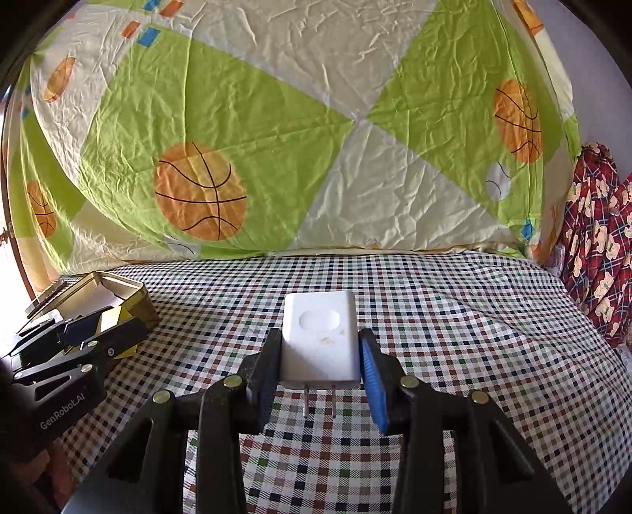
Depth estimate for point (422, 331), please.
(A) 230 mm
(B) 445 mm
A
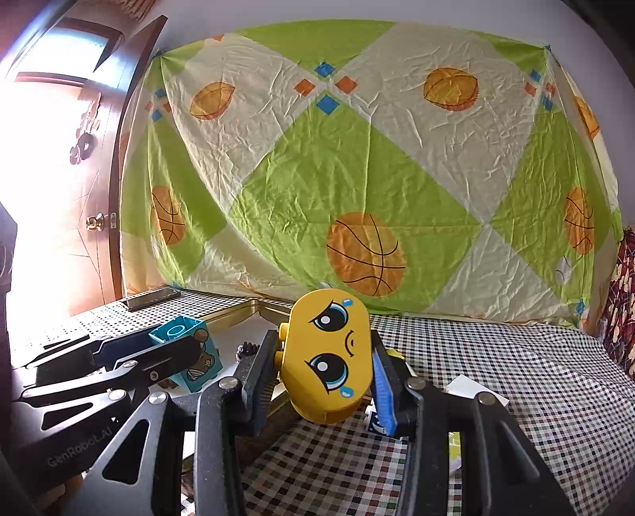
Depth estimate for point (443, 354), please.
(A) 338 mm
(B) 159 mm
A
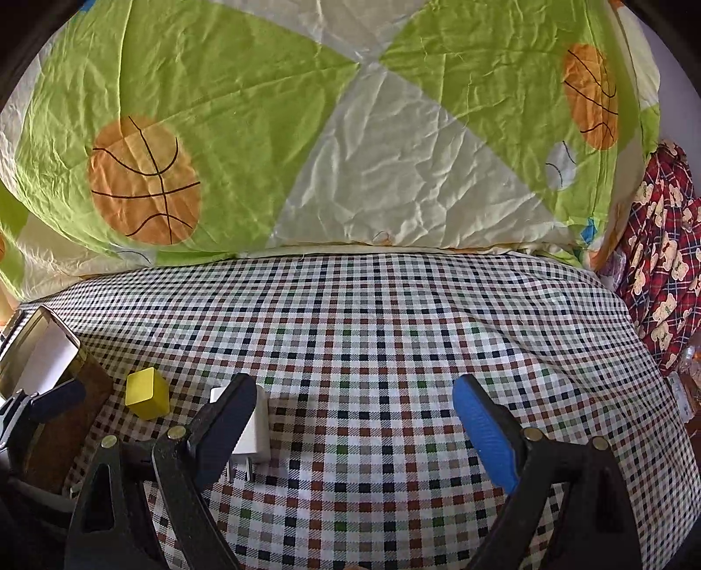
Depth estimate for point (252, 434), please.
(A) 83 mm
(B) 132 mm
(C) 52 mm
B
